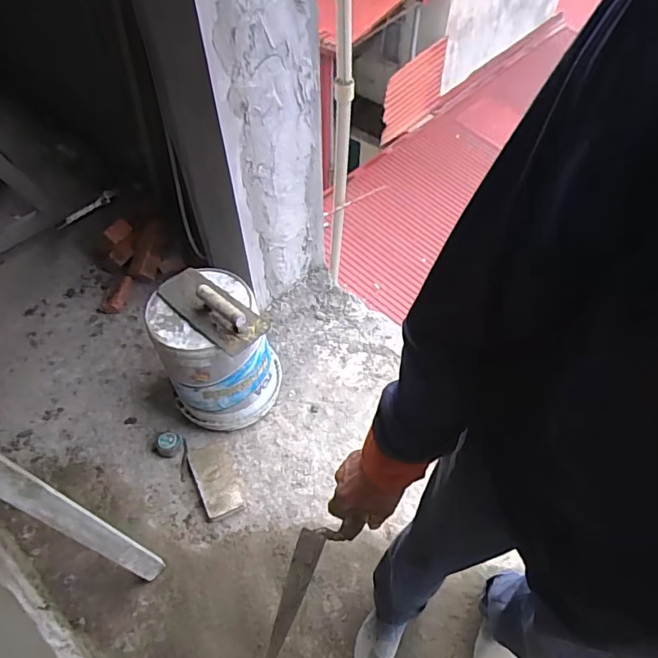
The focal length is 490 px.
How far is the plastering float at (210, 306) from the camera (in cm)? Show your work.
Edges: (171, 277), (251, 344)
Actual span ≈ 24.0 cm
Apparent span = sqrt((251 - 171)^2 + (344 - 277)^2) = 104 px
Distance from the camera = focal length * actual span / apparent span = 490 * 24.0 / 104 = 113.1 cm
